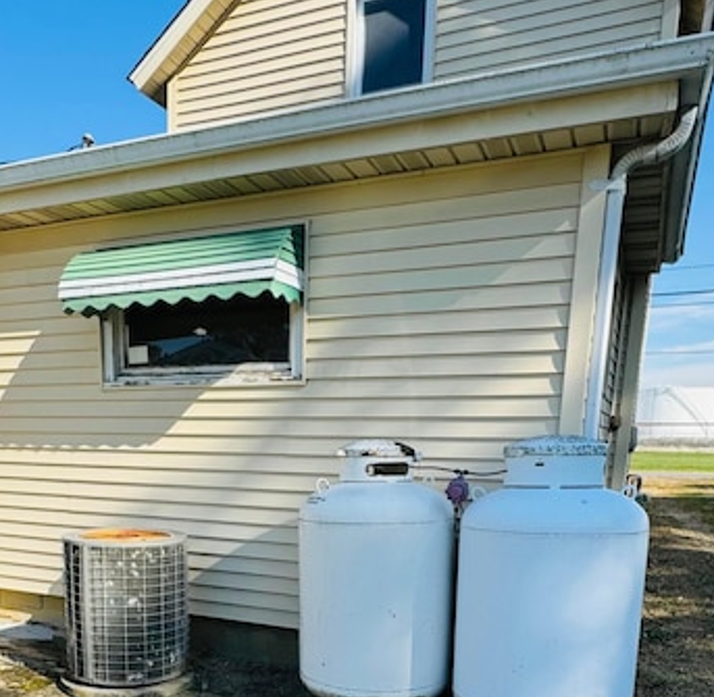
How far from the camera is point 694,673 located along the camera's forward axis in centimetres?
383

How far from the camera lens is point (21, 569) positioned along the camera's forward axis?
4153mm

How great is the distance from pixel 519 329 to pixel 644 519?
3.61 ft

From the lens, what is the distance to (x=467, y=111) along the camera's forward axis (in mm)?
2978

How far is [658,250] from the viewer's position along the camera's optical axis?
5.71 meters

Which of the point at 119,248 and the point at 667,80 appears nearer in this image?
the point at 667,80

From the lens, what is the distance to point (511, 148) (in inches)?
124

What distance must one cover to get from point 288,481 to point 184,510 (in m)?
0.80

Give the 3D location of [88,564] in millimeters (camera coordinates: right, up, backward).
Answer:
(-1478, -1185, -3019)

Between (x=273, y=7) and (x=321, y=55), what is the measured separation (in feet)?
2.45

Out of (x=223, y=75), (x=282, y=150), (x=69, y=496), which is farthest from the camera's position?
(x=223, y=75)

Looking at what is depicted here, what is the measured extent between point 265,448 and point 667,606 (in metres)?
3.77

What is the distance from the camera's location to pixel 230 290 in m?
3.25

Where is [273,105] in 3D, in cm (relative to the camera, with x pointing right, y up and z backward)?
(-86, 239, -582)

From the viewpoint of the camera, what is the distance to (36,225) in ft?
13.2

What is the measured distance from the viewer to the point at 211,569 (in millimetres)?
3716

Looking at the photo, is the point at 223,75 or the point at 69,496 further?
the point at 223,75

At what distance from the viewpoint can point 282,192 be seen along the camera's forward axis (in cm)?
358

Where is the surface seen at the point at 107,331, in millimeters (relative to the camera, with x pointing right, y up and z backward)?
(-1751, 116, -3907)

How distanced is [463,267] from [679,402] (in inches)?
2095

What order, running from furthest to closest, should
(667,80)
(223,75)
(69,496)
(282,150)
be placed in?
(223,75) > (69,496) > (282,150) > (667,80)

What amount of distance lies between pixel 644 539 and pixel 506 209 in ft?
5.64
